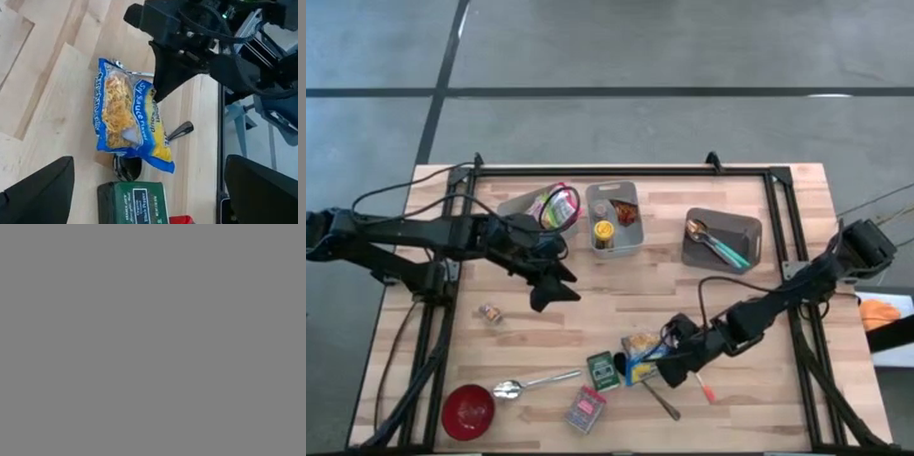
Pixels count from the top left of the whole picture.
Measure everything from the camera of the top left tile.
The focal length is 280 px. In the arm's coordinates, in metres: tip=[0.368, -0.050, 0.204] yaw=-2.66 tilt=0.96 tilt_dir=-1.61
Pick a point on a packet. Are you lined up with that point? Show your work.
Packet: at (127, 114)
Where the gripper would land, going straight down: (4, 215)
Gap right in the image ≈ 0.110 m
Gap up in the image ≈ 0.118 m
Image right, in the arm's axes = (cos(yaw), sin(yaw)) = (cos(-2.66), sin(-2.66)) = (-0.886, -0.463)
Image up, in the arm's axes = (-sin(yaw), cos(yaw)) = (0.463, -0.886)
Move = gap right * image right + gap up * image up = 0.110 * (-0.886, -0.463) + 0.118 * (0.463, -0.886) = (-0.043, -0.155) m
Goal = tip + move = (0.368, -0.050) + (-0.043, -0.155) = (0.325, -0.205) m
Length of the move = sqrt((-0.043)^2 + (-0.155)^2) = 0.161 m
Lined up (within 0.02 m)? 0.161 >= 0.02, so no
